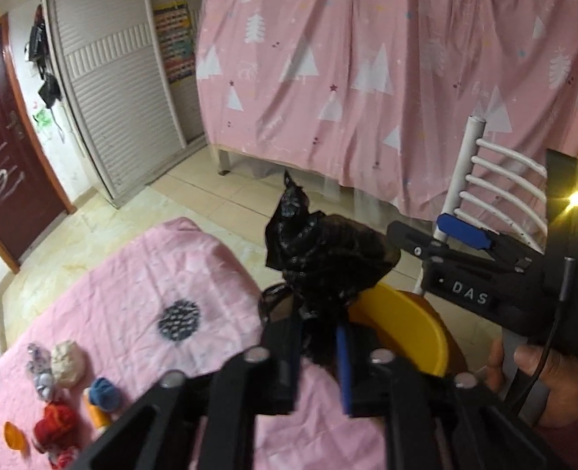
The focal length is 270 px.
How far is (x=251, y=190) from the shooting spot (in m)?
1.682

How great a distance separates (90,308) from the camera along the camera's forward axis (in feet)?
0.914

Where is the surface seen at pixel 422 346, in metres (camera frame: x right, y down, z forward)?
(0.200, 0.171, 0.357)

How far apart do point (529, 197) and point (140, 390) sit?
3.924 feet

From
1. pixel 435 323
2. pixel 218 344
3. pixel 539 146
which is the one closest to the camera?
pixel 218 344

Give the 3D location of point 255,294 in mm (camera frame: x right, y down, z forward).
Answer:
(-36, 62, 284)

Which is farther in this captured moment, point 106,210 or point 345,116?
point 106,210

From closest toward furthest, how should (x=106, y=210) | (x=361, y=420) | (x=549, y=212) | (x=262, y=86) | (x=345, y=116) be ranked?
(x=549, y=212) < (x=361, y=420) < (x=345, y=116) < (x=262, y=86) < (x=106, y=210)

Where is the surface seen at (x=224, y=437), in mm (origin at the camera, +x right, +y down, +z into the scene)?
(-16, 44, 47)

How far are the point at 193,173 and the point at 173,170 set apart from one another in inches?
9.76

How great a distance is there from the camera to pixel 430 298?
1018mm

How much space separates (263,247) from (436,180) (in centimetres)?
85.4

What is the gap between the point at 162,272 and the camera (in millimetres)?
307

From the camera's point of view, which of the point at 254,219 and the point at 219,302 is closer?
the point at 219,302

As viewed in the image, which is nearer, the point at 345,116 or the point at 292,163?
the point at 345,116

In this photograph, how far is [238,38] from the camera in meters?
1.132

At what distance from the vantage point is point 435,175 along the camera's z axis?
0.969m

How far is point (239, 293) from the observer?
0.909 ft

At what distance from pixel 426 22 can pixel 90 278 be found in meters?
1.213

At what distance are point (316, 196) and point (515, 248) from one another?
137.3cm

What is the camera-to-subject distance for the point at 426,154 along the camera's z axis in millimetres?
955

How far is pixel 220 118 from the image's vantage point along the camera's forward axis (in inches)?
58.95

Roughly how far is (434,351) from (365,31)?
113.1 centimetres
